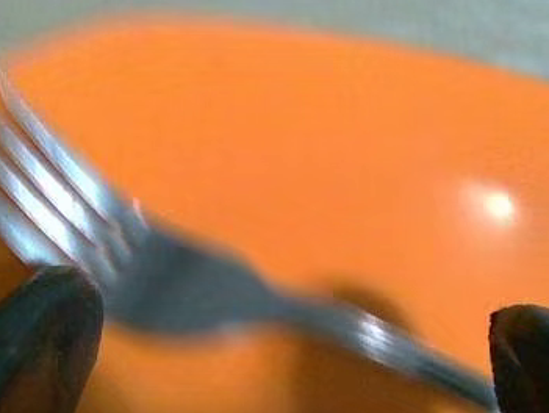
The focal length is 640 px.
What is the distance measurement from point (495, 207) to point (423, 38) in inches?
3.88

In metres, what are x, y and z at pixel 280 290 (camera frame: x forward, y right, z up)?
(0.121, 0.001, -0.016)

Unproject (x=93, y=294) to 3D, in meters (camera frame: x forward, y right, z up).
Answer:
(0.093, -0.027, -0.013)

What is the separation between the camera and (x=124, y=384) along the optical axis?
10.2 centimetres

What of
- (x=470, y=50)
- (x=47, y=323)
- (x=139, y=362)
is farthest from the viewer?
(x=470, y=50)

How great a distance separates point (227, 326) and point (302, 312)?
0.048 feet

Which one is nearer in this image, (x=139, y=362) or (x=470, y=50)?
(x=139, y=362)

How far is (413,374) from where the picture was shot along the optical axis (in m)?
0.113

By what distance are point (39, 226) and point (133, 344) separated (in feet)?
0.091

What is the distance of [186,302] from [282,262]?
0.024 meters

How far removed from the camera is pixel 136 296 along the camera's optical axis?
112 millimetres

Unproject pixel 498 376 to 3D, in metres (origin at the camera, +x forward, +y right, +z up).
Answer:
(0.098, 0.035, -0.026)

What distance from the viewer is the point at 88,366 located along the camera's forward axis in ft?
0.294

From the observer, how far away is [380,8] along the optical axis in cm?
23.8

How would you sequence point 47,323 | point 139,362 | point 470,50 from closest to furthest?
point 47,323 → point 139,362 → point 470,50

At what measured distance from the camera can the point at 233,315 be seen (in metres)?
0.115

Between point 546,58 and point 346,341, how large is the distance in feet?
0.537

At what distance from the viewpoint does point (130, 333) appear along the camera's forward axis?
10.8 cm

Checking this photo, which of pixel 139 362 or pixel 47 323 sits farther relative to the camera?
pixel 139 362

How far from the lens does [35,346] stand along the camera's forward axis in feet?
0.242

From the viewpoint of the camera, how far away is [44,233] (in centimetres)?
11.2
